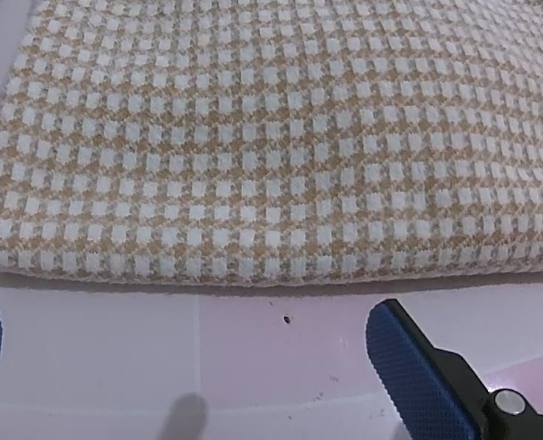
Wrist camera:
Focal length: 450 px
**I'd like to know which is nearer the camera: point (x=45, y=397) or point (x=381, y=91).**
point (x=45, y=397)

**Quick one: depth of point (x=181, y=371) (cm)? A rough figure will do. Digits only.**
18

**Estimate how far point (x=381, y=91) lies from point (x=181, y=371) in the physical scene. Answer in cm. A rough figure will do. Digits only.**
15

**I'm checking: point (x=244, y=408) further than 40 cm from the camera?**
nope

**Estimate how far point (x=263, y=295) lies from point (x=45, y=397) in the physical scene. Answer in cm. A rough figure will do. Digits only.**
10

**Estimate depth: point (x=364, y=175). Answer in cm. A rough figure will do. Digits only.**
19

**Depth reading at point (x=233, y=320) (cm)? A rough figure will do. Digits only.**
19

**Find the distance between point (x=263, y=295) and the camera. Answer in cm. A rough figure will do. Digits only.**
20

